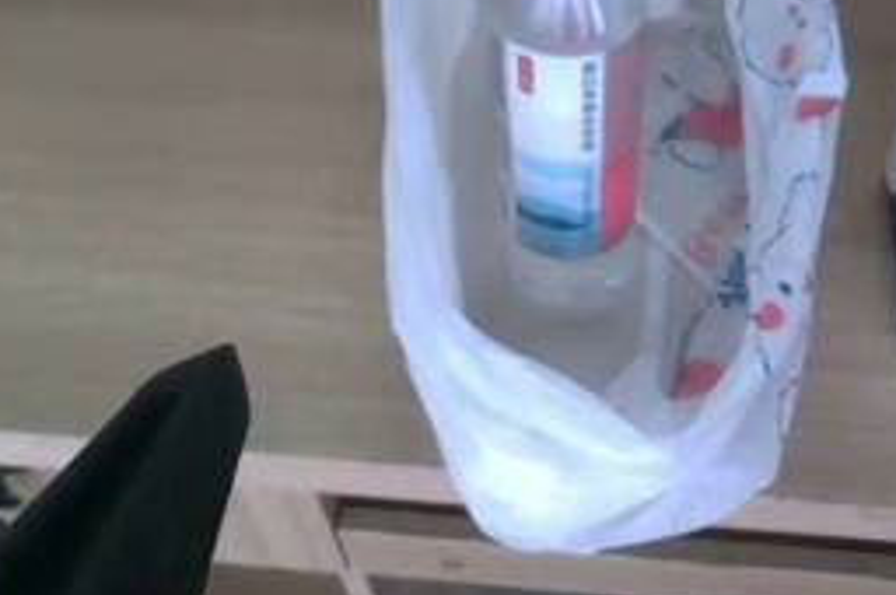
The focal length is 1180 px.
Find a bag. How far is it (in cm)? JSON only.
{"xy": [603, 470], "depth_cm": 40.2}
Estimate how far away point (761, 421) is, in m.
0.434
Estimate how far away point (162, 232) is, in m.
0.538
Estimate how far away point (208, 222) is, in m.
0.543
